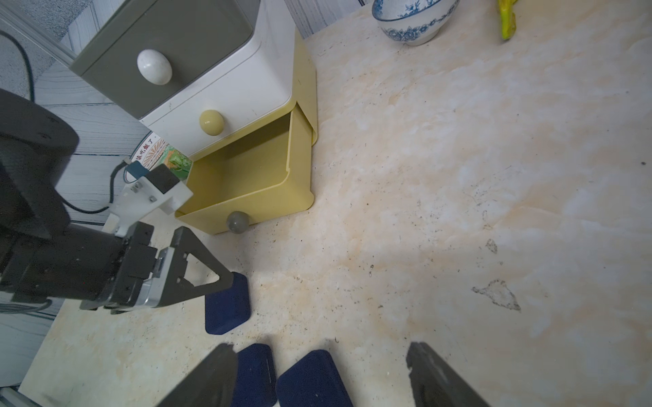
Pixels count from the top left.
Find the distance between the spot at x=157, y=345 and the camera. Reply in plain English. The distance between the lens and the spot at x=157, y=345 is 31.6 centimetres.
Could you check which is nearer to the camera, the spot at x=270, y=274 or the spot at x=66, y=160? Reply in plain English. Between the spot at x=66, y=160 and the spot at x=270, y=274, the nearer to the camera turns out to be the spot at x=66, y=160.
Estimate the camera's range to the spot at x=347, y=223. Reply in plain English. The spot at x=347, y=223 sits 25.8 centimetres from the camera.
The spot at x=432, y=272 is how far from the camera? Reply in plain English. Relative to the camera, the spot at x=432, y=272 sits at a depth of 20.1 centimetres.
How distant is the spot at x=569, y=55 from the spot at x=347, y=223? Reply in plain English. Between the spot at x=347, y=223 and the spot at x=569, y=55, the distance is 26.6 centimetres.
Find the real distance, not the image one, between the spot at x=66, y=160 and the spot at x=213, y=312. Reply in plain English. Going straight from the spot at x=66, y=160 to the spot at x=213, y=312 covers 18.3 centimetres.
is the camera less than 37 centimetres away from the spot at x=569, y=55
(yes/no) yes
